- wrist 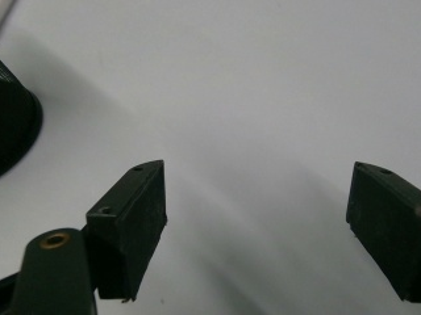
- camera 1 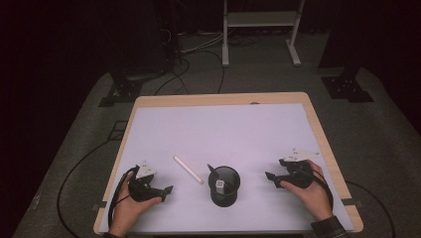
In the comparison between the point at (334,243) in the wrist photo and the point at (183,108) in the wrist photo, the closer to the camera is the point at (334,243) in the wrist photo.
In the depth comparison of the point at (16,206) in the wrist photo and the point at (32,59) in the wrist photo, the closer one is the point at (16,206) in the wrist photo.
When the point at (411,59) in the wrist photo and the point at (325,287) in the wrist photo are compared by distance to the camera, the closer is the point at (325,287) in the wrist photo.
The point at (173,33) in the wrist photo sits 21.4cm from the camera.
